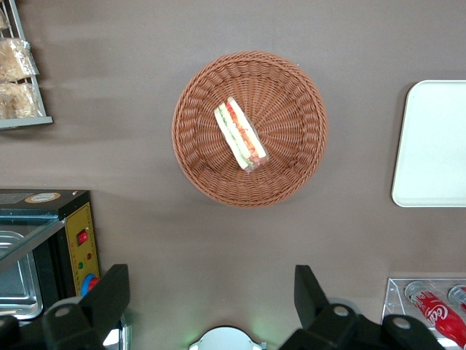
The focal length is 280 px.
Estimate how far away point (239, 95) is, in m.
0.554
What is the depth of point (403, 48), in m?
0.542
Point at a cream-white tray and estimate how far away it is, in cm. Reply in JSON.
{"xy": [437, 146], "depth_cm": 59.0}
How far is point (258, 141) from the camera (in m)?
0.481
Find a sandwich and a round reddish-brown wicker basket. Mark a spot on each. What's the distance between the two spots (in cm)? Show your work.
Sandwich: pixel (240, 135), depth ≈ 49.3 cm
Round reddish-brown wicker basket: pixel (196, 157), depth ≈ 57.9 cm
Gap in the image plane ≈ 9.3 cm
Depth gap = 57.9 - 49.3 = 8.6 cm
Straight-line distance = √(gap in the image plane² + depth gap²) = √(9.3² + 8.6²) = 12.7 cm
